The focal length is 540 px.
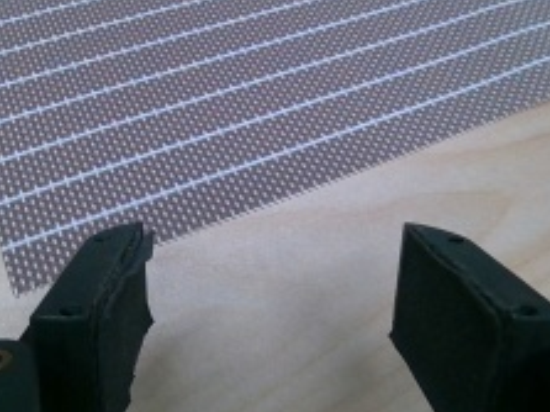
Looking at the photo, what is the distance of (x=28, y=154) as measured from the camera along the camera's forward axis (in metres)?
0.134

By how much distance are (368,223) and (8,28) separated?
120mm

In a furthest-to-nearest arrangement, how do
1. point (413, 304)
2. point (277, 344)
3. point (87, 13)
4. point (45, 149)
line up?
1. point (87, 13)
2. point (45, 149)
3. point (277, 344)
4. point (413, 304)

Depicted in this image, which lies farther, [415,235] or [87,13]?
[87,13]

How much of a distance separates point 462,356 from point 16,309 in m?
0.091

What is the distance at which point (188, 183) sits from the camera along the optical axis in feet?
0.441

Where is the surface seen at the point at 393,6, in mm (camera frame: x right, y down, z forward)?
(37, -63, 178)

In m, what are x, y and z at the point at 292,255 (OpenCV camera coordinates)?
(0.004, 0.012, 0.127)

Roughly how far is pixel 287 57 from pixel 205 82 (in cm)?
2.6

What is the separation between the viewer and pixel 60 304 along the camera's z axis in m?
0.069

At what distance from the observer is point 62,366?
66 mm

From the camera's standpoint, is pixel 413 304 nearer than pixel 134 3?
Yes

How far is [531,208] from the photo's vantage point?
14.1 centimetres

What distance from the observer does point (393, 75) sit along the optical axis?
161 millimetres

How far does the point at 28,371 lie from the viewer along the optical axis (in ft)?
0.198

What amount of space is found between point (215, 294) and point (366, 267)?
0.118 feet

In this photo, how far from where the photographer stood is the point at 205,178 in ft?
0.446

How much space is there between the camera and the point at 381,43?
0.168 metres

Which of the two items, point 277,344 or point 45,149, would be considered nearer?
point 277,344

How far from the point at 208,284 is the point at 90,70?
0.245ft

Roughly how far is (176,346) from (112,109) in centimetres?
6.9

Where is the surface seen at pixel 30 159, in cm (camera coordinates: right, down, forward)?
(-6.3, -1.2, 13.4)

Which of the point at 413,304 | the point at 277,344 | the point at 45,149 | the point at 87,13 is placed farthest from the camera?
the point at 87,13
